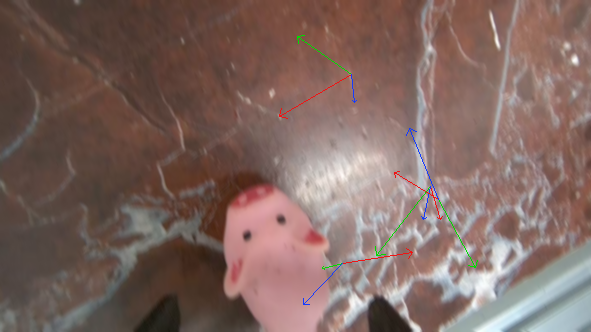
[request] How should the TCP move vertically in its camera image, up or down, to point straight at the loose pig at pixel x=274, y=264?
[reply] It has to go up to point at the loose pig at pixel x=274, y=264.
